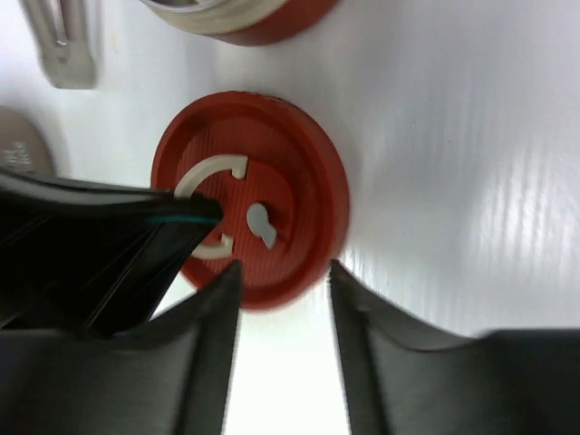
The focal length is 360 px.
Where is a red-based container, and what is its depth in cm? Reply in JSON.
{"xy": [234, 22], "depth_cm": 13.2}
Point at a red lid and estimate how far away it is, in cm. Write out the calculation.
Pixel: (294, 177)
Opposite edges: (195, 101), (324, 273)
Size in pixels = sqrt((324 - 195)**2 + (273 - 101)**2) = 215 px
True size ~ 10.9 cm
Distance from the camera = focal length * true size / size in pixels = 360 * 10.9 / 215 = 18.3 cm
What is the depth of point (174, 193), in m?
0.164
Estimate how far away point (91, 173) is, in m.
0.261
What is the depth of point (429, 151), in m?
0.153
